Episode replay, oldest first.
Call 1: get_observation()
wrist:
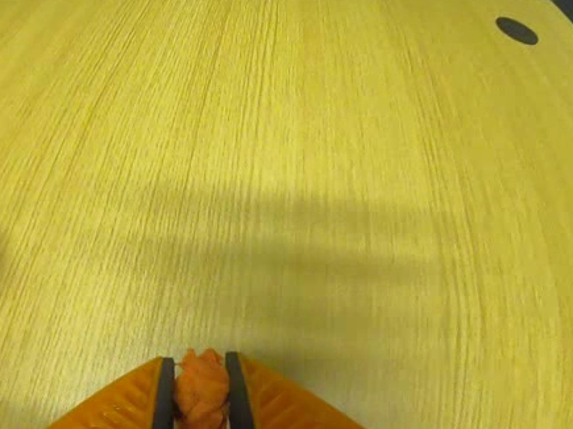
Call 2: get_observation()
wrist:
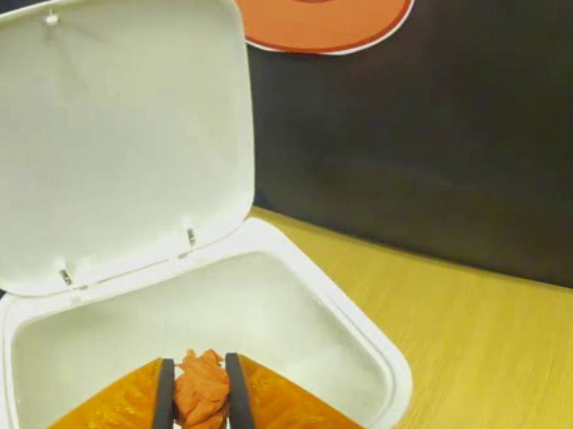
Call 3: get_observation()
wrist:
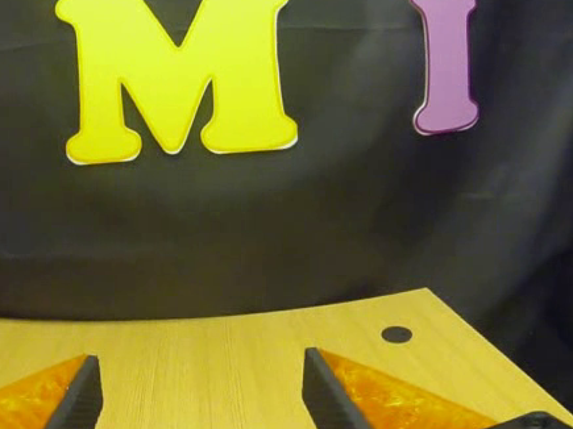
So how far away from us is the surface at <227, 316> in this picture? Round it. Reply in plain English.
The depth is 76 centimetres.
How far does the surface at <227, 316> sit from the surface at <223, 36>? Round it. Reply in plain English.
approx 55 centimetres
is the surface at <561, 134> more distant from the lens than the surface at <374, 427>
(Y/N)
Y
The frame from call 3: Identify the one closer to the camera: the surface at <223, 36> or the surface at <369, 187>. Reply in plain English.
The nearer one is the surface at <223, 36>.
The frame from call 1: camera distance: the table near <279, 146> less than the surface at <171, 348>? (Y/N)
N
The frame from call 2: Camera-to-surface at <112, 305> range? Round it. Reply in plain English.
That's 27 centimetres.
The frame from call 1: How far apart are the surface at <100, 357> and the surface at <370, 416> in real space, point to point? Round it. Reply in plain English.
Straight line: 14 centimetres.
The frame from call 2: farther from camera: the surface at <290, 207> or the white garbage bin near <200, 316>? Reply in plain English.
The surface at <290, 207>, by depth.
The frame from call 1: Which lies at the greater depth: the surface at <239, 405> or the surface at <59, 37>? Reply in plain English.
Probably the surface at <59, 37>.
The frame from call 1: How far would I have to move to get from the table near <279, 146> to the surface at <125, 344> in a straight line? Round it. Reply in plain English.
Just about 16 centimetres.
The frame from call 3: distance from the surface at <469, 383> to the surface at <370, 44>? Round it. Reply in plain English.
Close to 63 centimetres.
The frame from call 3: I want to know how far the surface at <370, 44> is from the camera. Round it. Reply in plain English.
The depth is 65 centimetres.
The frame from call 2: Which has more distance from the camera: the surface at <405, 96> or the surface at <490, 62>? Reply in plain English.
Probably the surface at <405, 96>.
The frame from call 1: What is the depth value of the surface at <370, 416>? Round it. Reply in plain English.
Its depth is about 19 centimetres.
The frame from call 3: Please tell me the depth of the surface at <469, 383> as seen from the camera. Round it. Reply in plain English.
Close to 55 centimetres.
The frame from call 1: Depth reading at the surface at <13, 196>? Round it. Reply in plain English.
Approximately 23 centimetres.
